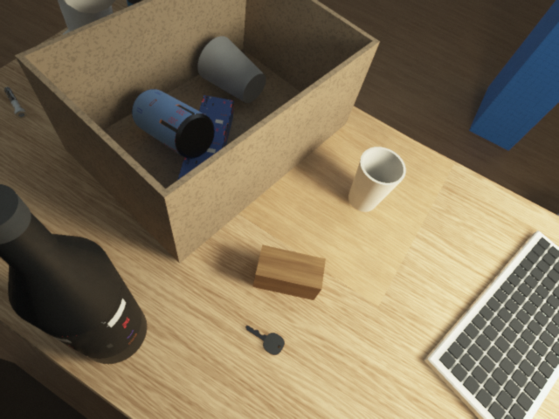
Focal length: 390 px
<question>Camera distance of the cup at (231,70)?</question>
<answer>25 inches</answer>
<question>Which of the two, the bolt at (15,104) or the key at (269,340), is further from the camera?</question>
<answer>The bolt</answer>
<question>Next, the distance between the key at (269,340) and the point at (225,2).</question>
<answer>21 inches</answer>
<question>I need to know: is the point at (523,58) nearer the camera than the block at (289,272) is? Write 1 for yes and 0 for no.</question>
<answer>0</answer>
<question>what is distance between the cup at (231,70) and the block at (289,272)</question>
<answer>14 inches</answer>
<question>The point at (507,388) vs the point at (225,2): is the first one nearer the camera? Write 1 for yes and 0 for no.</question>
<answer>1</answer>
